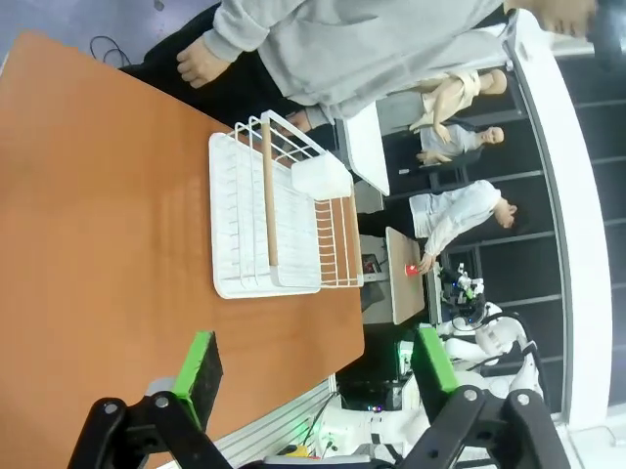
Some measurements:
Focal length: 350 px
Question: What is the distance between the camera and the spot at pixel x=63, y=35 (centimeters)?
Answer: That's 100.6 centimeters.

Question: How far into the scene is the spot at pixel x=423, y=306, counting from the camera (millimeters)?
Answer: About 2772 millimeters from the camera.

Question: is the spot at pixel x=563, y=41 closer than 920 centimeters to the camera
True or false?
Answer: True

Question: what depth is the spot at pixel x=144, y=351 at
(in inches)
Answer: Maybe 17.4 inches.

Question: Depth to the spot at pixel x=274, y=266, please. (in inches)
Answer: That's 21.2 inches.

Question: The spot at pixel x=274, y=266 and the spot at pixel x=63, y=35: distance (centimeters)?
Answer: I get 137.5 centimeters.

